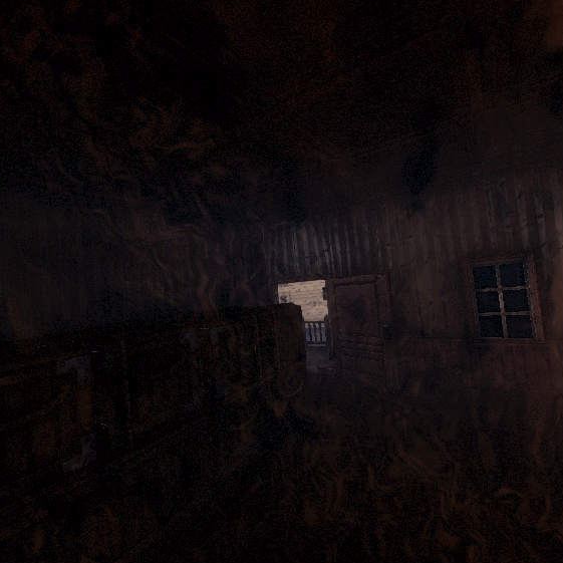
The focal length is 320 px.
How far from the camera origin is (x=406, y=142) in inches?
176

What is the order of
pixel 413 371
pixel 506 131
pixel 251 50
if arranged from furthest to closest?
pixel 413 371 > pixel 506 131 > pixel 251 50

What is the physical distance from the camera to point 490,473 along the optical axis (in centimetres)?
342

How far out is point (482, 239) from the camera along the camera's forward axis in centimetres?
580

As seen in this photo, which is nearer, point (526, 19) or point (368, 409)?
point (526, 19)

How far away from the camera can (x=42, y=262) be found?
4188mm

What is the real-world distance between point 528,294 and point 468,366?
62.9 inches

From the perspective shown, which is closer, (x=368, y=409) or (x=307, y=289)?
(x=368, y=409)

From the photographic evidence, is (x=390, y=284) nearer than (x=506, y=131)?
No

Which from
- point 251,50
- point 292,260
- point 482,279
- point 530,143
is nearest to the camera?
point 251,50

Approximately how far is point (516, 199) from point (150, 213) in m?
6.32

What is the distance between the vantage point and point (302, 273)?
7.82 meters

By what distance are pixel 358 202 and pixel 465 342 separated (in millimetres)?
3412

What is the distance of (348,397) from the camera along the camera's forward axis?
591cm

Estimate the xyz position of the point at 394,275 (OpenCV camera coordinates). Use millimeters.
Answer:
(2322, -131, 6646)

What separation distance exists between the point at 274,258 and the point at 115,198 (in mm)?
4131

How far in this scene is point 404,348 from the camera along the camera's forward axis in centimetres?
657

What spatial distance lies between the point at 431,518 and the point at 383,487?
0.53 meters

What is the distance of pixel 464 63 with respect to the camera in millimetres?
2883

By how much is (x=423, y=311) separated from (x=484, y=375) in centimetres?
147

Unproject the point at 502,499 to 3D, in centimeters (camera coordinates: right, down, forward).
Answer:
(201, 198, 303)

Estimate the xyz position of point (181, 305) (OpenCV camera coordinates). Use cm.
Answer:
(-189, 45, 602)

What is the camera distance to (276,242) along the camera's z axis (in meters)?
8.20
